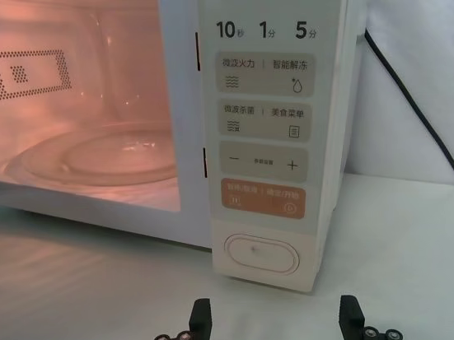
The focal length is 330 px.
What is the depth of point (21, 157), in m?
0.398
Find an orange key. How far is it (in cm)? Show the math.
Position in the image: (262, 197)
Opposite edges: (221, 192), (305, 204)
Apparent size = √((305 − 221)² + (204 − 192)²) = 85 px
True size ≈ 5.9 cm
Distance from the camera = focal length × true size ÷ apparent size = 330 × 5.9 ÷ 85 = 22.9 cm
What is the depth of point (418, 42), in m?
0.401
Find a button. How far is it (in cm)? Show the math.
Position in the image: (260, 254)
Opposite edges: (224, 246), (298, 261)
Apparent size = √((298 − 224)² + (261 − 246)²) = 76 px
True size ≈ 5.7 cm
Distance from the camera = focal length × true size ÷ apparent size = 330 × 5.7 ÷ 76 = 24.8 cm
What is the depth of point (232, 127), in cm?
20.3
